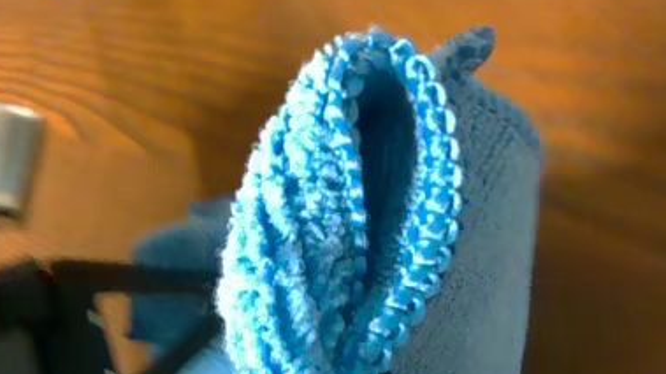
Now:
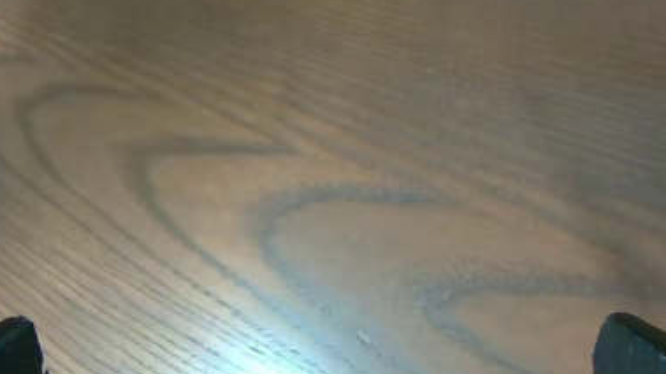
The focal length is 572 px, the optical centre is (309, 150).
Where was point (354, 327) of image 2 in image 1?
out of view
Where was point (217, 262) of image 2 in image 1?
out of view
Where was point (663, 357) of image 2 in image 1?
on the gripper
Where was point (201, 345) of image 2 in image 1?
out of view
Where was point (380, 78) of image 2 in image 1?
out of view
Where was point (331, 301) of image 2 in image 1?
out of view
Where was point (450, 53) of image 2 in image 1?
out of view
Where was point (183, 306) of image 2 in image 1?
out of view
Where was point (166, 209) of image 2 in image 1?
out of view
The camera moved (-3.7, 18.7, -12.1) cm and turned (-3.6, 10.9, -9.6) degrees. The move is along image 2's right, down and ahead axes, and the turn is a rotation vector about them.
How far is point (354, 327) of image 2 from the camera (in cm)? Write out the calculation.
Match in image 1: out of view, so can't triangulate
Depth ≈ 27.0 cm
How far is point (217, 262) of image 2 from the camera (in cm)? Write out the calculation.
Match in image 1: out of view, so can't triangulate
Depth ≈ 30.6 cm
